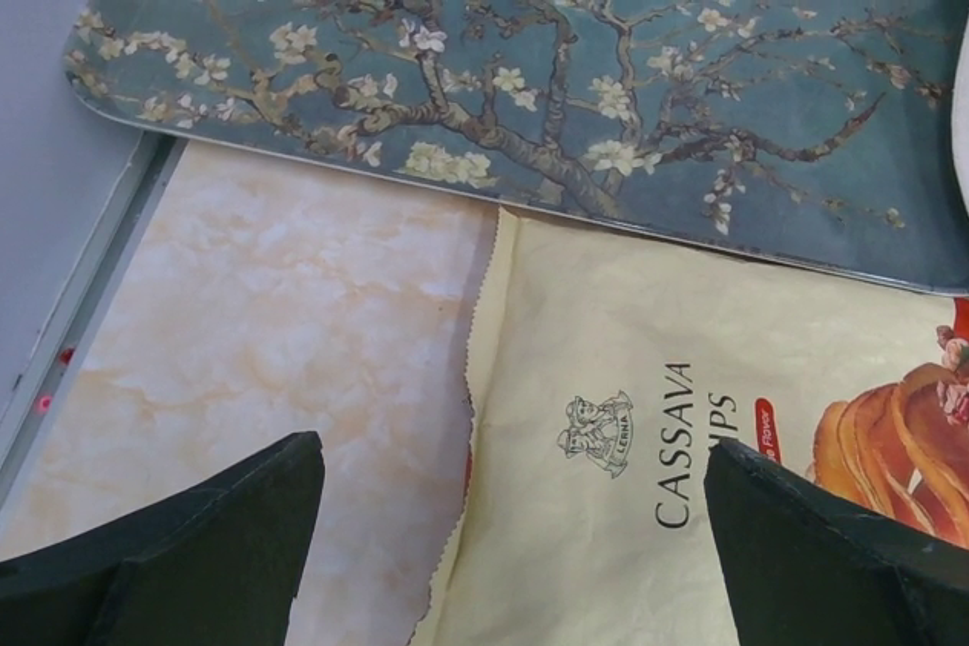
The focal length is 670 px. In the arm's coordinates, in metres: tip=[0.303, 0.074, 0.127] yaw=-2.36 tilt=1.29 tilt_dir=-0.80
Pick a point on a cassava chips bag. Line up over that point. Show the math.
Cassava chips bag: at (949, 407)
Spot straight below the gripper: (498, 526)
Offset right in the image ~ 0.174 m
Offset up in the image ~ 0.047 m
Image right, in the arm's axes = (cos(yaw), sin(yaw)) = (cos(-2.36), sin(-2.36)) = (-0.710, -0.704)
Image up, in the arm's axes = (-sin(yaw), cos(yaw)) = (0.704, -0.710)
Move = offset right * image right + offset up * image up = 0.174 * (-0.710, -0.704) + 0.047 * (0.704, -0.710) = (-0.090, -0.156) m
New position = tip + move = (0.303, 0.074) + (-0.090, -0.156) = (0.213, -0.082) m
Length of the move = sqrt((-0.090)**2 + (-0.156)**2) = 0.180 m
Lined up already (within 0.02 m)? 0.180 >= 0.02, so no
